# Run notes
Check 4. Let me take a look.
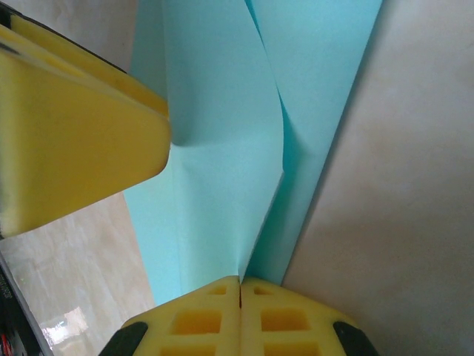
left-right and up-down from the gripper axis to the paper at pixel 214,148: Left by 8 mm, up by 42 mm
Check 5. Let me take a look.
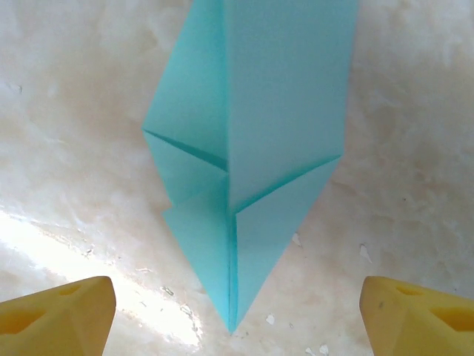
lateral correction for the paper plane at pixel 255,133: Right
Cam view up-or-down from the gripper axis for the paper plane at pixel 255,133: Up
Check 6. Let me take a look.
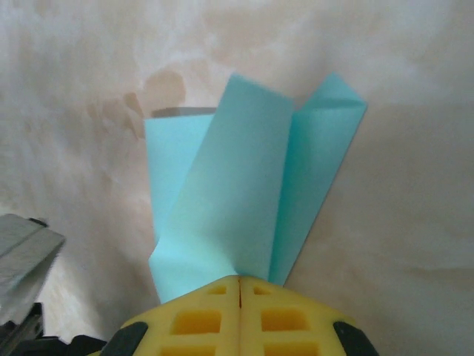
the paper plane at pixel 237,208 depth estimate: 91 mm
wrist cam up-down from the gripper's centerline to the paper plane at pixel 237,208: Up by 25 mm
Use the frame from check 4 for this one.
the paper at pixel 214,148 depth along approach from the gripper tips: 19 mm
